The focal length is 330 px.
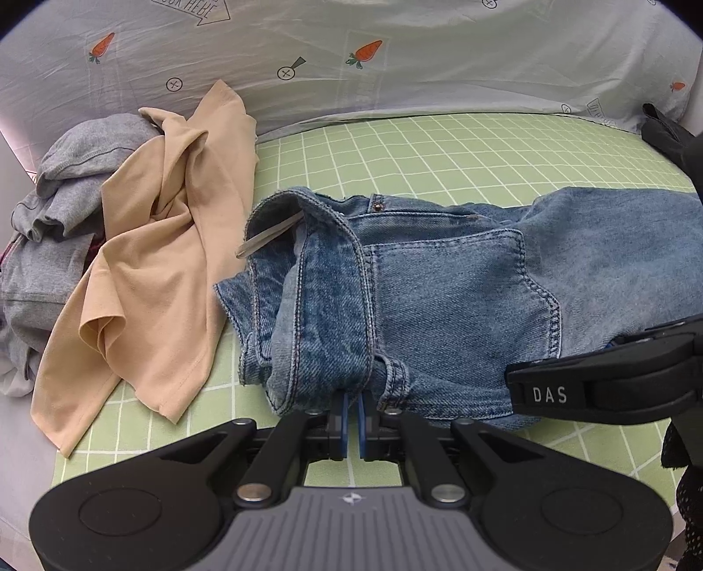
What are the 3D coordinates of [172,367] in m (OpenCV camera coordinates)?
(-0.139, 0.036, 0.232)

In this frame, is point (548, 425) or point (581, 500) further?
point (548, 425)

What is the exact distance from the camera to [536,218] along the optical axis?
0.741 ft

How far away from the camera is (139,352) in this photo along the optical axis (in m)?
0.24

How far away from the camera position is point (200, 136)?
290mm

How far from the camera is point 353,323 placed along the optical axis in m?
0.17

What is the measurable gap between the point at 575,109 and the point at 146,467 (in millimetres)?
856

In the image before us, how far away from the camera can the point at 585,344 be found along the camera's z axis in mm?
173

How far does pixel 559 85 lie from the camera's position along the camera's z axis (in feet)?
1.50

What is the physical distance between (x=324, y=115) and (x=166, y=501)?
23.21 inches

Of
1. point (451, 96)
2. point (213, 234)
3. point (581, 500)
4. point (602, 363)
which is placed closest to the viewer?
point (581, 500)

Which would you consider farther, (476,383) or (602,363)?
(476,383)

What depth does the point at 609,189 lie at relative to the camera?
0.30m

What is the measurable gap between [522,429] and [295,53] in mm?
567

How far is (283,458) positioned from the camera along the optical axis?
0.07 meters

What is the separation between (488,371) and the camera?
187mm

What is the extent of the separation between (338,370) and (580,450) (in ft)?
0.56

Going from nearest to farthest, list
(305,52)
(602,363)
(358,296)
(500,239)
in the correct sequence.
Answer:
(602,363) < (358,296) < (500,239) < (305,52)

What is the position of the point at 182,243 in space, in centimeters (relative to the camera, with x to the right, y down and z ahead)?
(-16.5, -7.8, 29.2)

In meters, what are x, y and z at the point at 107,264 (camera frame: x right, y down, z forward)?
(-0.214, -0.051, 0.232)

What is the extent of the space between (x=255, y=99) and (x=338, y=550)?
22.96 inches

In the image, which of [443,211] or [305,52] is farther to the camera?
[305,52]

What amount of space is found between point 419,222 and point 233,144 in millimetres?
272
